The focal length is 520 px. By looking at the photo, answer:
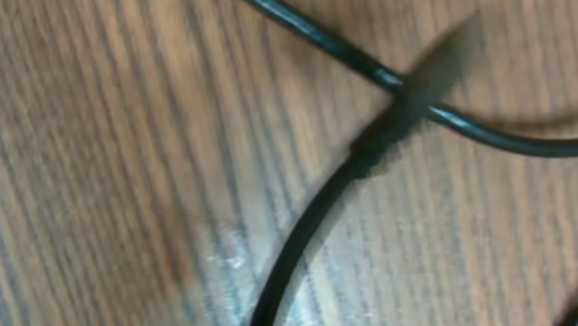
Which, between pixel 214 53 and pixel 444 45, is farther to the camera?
pixel 444 45

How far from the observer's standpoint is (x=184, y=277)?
12.5 cm

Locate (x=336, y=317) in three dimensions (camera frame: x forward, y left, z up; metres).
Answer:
(0.140, -0.013, -0.042)

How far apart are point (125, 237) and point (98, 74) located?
38 millimetres

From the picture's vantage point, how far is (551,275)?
16.4 centimetres

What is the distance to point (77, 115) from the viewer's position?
0.11m

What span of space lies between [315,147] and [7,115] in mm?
72

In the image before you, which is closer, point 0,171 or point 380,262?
point 0,171

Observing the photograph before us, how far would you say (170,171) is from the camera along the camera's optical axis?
0.12m

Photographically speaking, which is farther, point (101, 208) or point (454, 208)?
point (454, 208)

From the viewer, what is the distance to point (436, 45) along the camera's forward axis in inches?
5.60

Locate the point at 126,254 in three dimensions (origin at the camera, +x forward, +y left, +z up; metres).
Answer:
(0.120, 0.039, -0.022)

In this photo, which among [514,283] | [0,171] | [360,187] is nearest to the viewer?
[0,171]

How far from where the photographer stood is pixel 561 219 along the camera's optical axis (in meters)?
0.16

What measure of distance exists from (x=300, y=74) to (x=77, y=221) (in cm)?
6.4

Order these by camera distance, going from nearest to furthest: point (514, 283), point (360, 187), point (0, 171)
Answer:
point (0, 171), point (360, 187), point (514, 283)

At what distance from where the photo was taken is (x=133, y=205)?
120 mm

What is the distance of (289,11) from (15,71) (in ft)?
0.21

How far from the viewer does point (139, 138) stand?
0.12 metres

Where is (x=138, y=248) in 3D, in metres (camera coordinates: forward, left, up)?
(0.121, 0.036, -0.020)

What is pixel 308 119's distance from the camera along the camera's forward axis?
13.2 centimetres

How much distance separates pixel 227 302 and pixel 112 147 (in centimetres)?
4.8

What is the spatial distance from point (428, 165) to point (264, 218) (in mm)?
48
